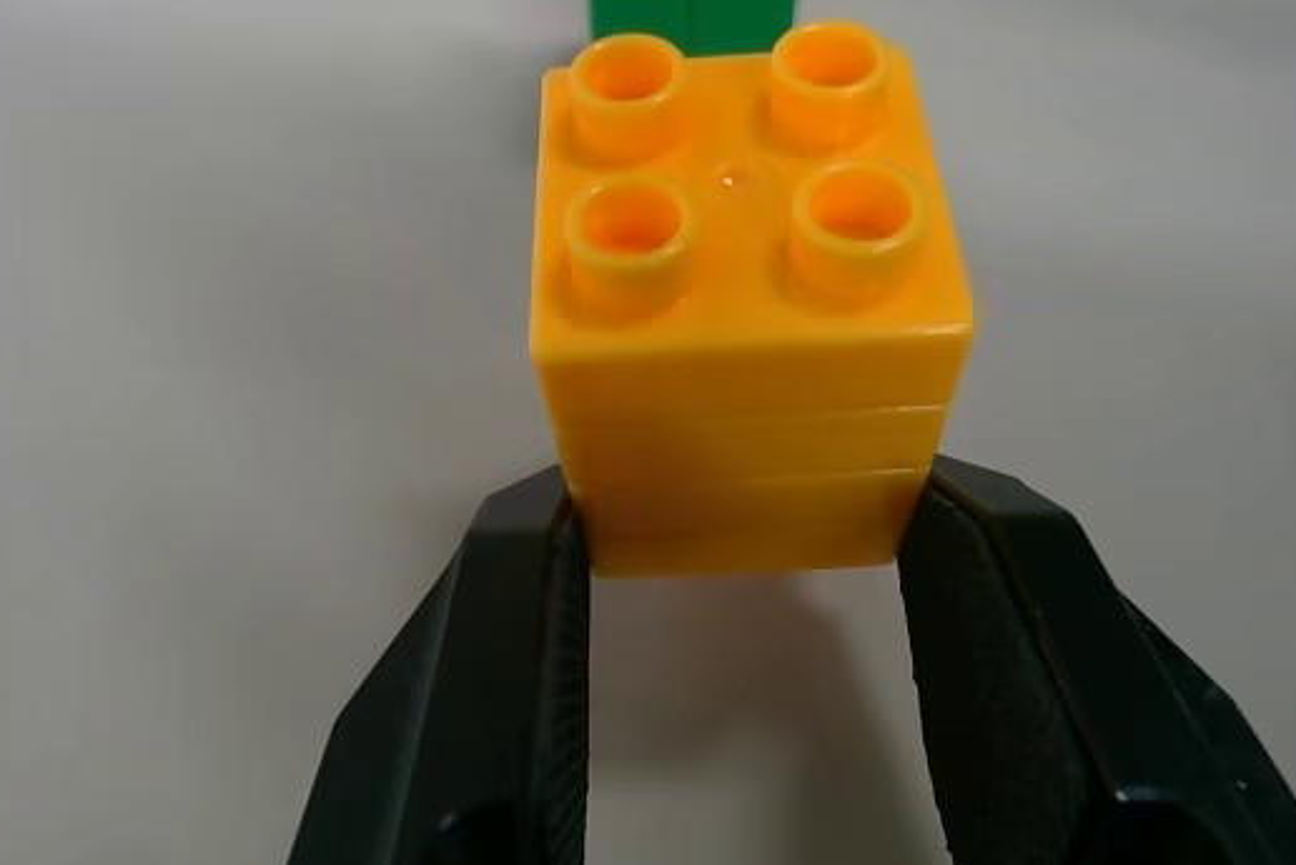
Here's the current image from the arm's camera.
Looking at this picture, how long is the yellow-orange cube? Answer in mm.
50mm
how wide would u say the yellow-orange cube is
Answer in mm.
34mm
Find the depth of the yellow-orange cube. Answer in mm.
76mm
